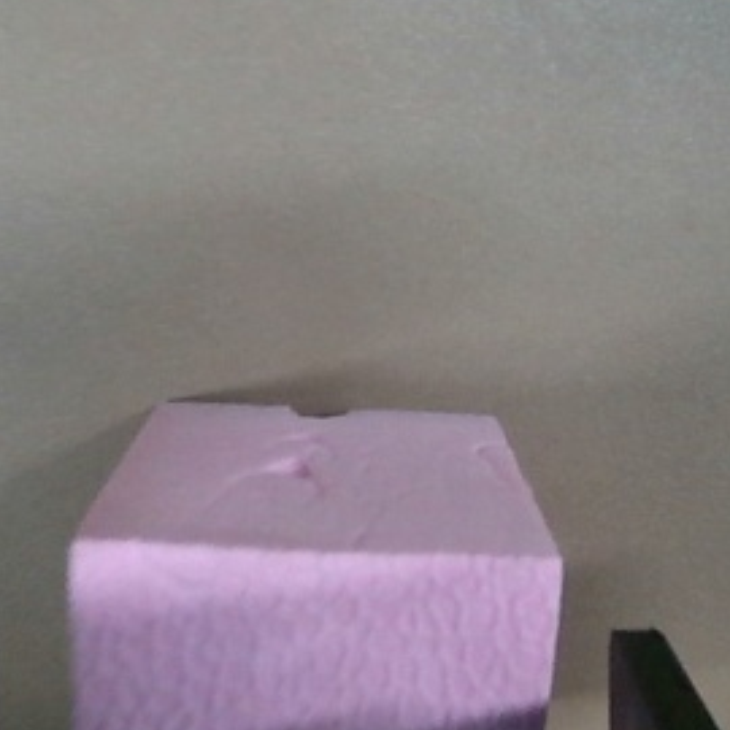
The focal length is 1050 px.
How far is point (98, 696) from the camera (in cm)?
12.8
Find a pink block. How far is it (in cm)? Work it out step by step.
Location: (317, 601)
Opposite edges: (73, 656), (552, 660)
Apparent size = √((552 − 73)² + (660 − 656)²) = 479 px
Physical size ≈ 5.9 cm
Distance from the camera = focal length × physical size ÷ apparent size = 1050 × 5.9 ÷ 479 = 12.9 cm
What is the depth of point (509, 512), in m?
0.142
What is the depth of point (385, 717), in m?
0.129
